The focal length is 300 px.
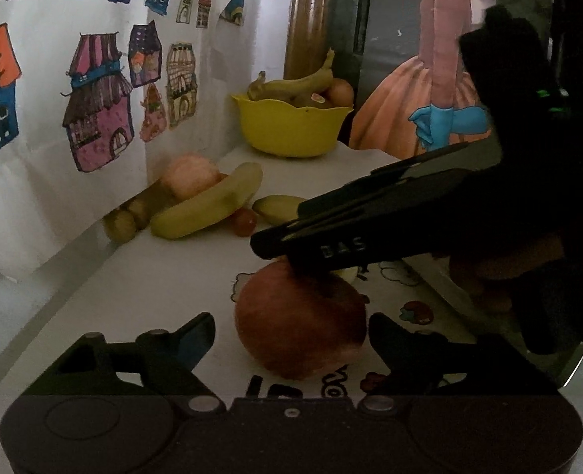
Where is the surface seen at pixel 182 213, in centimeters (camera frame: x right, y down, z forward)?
(-9.7, -2.1, 25.3)

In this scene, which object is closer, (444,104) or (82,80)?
(82,80)

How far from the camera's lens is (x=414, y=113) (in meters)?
0.76

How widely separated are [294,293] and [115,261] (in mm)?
180

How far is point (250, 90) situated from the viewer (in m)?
0.53

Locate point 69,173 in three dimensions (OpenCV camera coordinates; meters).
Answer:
(-0.163, -0.048, 0.172)

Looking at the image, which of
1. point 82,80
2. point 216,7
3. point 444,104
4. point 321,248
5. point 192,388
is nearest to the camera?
point 192,388

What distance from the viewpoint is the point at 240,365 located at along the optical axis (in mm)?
164

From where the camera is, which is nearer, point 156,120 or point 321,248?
point 321,248

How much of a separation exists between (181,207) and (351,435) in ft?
0.80

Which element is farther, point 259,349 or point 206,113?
point 206,113

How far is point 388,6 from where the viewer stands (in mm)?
610

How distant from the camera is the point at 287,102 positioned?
44.7cm

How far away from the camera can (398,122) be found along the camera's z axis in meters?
0.79

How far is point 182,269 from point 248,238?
0.07 metres

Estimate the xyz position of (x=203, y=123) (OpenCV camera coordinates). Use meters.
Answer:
(-0.126, -0.163, 0.395)

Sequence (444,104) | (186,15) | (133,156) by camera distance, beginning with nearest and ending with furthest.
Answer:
(133,156) < (186,15) < (444,104)

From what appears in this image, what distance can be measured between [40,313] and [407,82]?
90.5cm

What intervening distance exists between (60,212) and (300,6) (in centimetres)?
58.4

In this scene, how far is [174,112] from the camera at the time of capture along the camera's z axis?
0.987ft

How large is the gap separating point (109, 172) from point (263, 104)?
276 mm

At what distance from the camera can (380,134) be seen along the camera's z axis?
0.81 m

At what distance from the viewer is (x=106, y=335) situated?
0.530 ft
